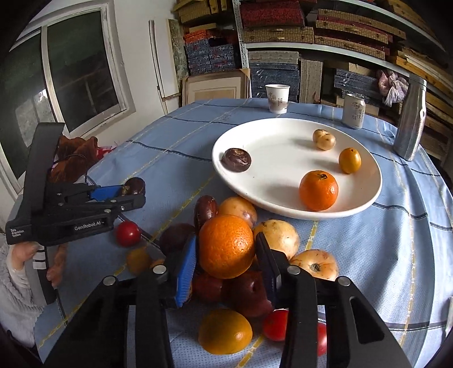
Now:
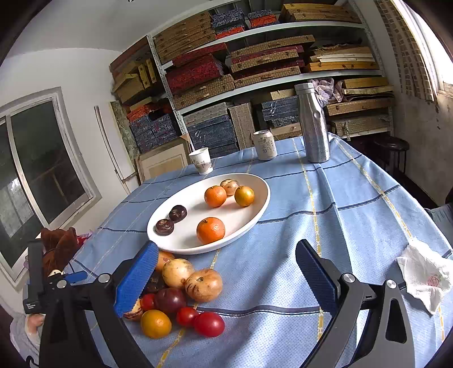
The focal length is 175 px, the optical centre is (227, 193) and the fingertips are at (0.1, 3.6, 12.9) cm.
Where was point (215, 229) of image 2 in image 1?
[332, 191]
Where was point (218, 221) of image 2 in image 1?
[336, 183]
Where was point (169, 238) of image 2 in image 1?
[243, 177]
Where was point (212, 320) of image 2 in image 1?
[323, 337]
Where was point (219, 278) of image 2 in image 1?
[337, 268]
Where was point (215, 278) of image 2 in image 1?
[336, 270]
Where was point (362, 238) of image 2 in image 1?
[438, 262]
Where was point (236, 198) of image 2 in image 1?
[341, 159]
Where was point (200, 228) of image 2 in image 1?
[314, 183]
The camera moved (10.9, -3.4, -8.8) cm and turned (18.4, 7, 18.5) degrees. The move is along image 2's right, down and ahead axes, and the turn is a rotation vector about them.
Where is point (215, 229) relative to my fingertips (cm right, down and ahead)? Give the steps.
In image 1: (332, 191)
Lens distortion: too large to triangulate
Depth by eye ~ 25.3 cm
Right of the camera = (x - centre x) * depth / focal length = (215 - 227) * 25.3 / 175 = -1.7 cm
Down from the camera = (y - centre y) * depth / focal length = (229 - 193) * 25.3 / 175 = 5.2 cm
Offset = (right, down, depth) - fingertips = (-1.7, 5.2, 25.3) - (0.1, 3.6, 12.9) = (-1.8, 1.6, 12.4) cm
If I closed now, would that point be between the fingertips? no
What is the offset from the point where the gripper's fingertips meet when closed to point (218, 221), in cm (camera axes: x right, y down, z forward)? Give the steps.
In image 1: (336, 183)
Lens distortion: too large to triangulate
Depth by eye ~ 26.4 cm
Right of the camera = (x - centre x) * depth / focal length = (218 - 227) * 26.4 / 175 = -1.4 cm
Down from the camera = (y - centre y) * depth / focal length = (221 - 193) * 26.4 / 175 = 4.2 cm
Offset = (right, down, depth) - fingertips = (-1.4, 4.2, 26.4) - (0.1, 3.6, 12.9) = (-1.5, 0.6, 13.5) cm
If I closed now, would that point be between the fingertips? no
